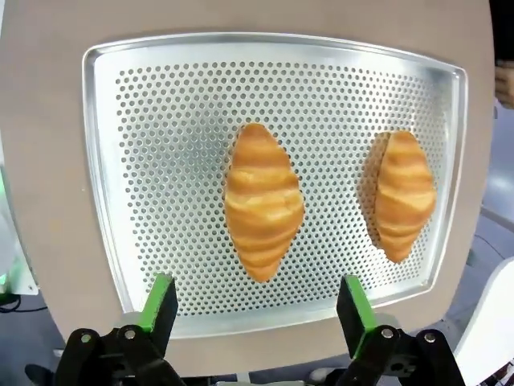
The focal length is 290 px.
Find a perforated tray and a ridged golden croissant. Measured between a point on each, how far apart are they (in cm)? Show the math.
Perforated tray: pixel (169, 100), depth ≈ 23.1 cm
Ridged golden croissant: pixel (263, 196), depth ≈ 22.7 cm
Offset across the image ≈ 11.5 cm
Depth offset = 23.1 − 22.7 = 0.4 cm
Distance = √(offset across the image² + depth offset²) = √(11.5² + 0.4²) = 11.5 cm
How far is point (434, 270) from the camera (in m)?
0.346
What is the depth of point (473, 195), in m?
0.332
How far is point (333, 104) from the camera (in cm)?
25.8
